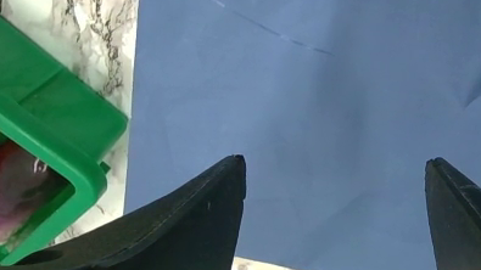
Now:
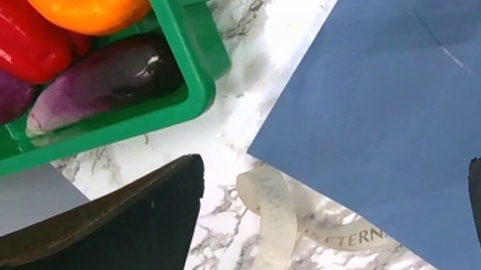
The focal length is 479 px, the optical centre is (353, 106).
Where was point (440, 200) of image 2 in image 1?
[392, 172]
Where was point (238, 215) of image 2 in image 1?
hidden
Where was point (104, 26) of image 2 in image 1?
out of view
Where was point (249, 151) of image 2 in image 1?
hidden
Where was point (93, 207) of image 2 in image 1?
on the gripper
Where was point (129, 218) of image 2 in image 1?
on the gripper
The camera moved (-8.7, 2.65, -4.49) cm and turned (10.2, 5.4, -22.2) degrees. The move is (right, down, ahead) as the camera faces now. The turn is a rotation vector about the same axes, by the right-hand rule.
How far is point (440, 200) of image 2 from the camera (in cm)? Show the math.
Same point in image 1: (392, 172)
Lens distortion: small
Without the rotation = (392, 172) rotated by (-10.2, -5.4, 22.2) degrees = (303, 261)
Disparity in x = 303 − 440 = -137 px
Pixels from centre = 303 − 353 = -50 px
Depth = (focal length × move right − pixels from centre × move ahead) ÷ disparity = (479 × (-8.7) − (-50) × (-4.49)) ÷ (-137) = (-4167.3 − 224.5) ÷ (-137) = -4391.8 ÷ (-137) = 32.1 cm
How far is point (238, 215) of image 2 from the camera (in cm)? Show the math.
Same point in image 1: hidden, so can't triangulate
Estimated depth ≈ 36.8 cm
